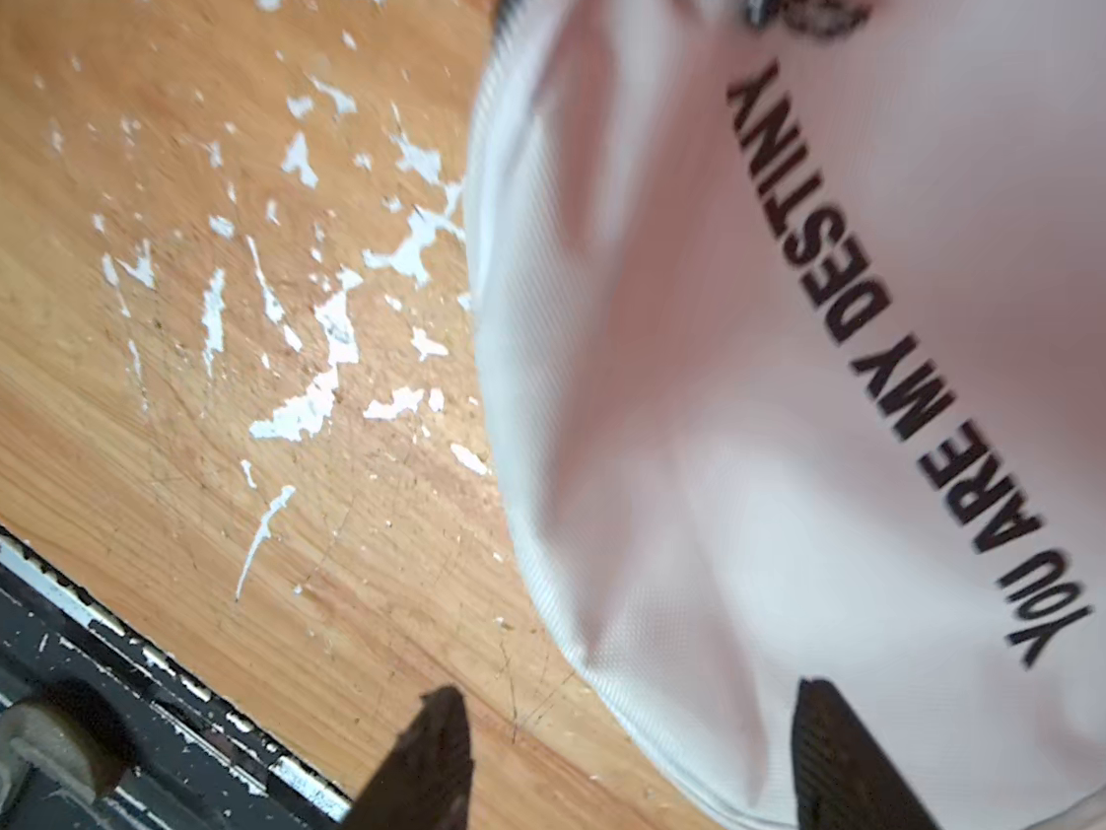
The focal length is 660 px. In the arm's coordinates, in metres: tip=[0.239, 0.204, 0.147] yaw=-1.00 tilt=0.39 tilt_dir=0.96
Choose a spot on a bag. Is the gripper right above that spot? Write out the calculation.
Bag: pixel (994, 59)
Spot straight below the gripper: (685, 452)
Gap right in the image: about 0.083 m
Gap up in the image: about 0.108 m
Image right, in the arm's axes = (cos(yaw), sin(yaw)) = (cos(-1.00), sin(-1.00)) = (0.540, -0.841)
Image up, in the arm's axes = (-sin(yaw), cos(yaw)) = (0.841, 0.540)
Move = gap right * image right + gap up * image up = 0.083 * (0.540, -0.841) + 0.108 * (0.841, 0.540) = (0.136, -0.011) m
Target = tip + move = (0.239, 0.204) + (0.136, -0.011) = (0.375, 0.193) m
Distance to move = sqrt(0.136^2 + (-0.011)^2) = 0.136 m
Lined up (within 0.02 m)? 0.136 >= 0.02, so no
